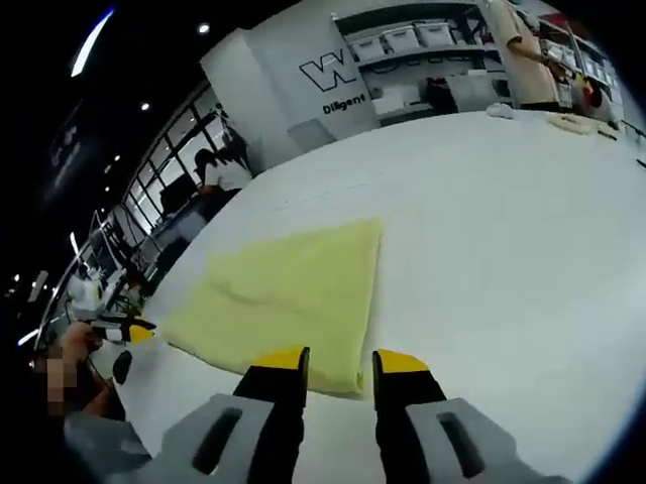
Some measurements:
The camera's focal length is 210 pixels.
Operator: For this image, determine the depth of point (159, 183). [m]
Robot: Approximately 3.421 m
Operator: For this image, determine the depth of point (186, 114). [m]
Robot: Approximately 2.460 m
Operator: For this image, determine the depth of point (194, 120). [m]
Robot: Approximately 2.565 m
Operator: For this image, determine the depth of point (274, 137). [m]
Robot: Approximately 1.742 m
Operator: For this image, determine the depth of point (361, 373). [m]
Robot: Approximately 0.147 m
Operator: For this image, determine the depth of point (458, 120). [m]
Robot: Approximately 0.579 m
